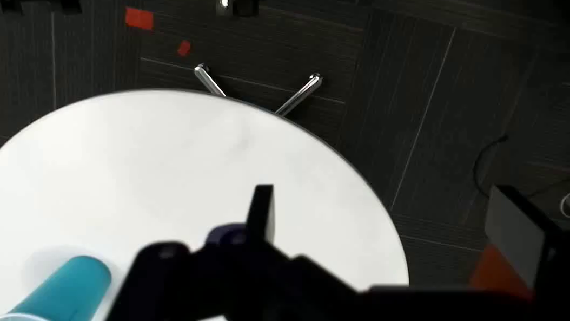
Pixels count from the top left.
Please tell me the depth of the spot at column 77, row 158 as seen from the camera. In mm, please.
It's 470 mm away.
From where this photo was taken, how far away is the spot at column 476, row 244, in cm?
The depth is 145.9 cm.
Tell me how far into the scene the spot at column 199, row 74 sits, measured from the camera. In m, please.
Depth: 1.195 m.
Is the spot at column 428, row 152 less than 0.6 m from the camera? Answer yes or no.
no
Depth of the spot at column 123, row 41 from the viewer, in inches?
Looks like 46.6 in.
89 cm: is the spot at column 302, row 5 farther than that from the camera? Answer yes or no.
yes
